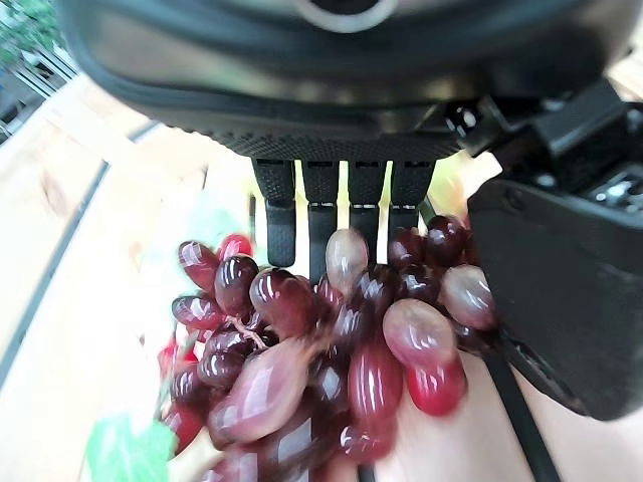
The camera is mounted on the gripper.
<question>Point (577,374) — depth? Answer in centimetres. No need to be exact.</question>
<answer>7</answer>
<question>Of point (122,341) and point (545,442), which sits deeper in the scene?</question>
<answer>point (122,341)</answer>
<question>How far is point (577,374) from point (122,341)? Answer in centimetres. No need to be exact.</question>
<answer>27</answer>
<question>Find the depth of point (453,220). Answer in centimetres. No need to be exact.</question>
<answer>14</answer>
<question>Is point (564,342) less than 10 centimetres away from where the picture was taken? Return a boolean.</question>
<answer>True</answer>
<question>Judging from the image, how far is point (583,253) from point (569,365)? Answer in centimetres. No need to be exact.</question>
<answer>3</answer>
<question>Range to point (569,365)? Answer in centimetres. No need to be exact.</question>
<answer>7</answer>
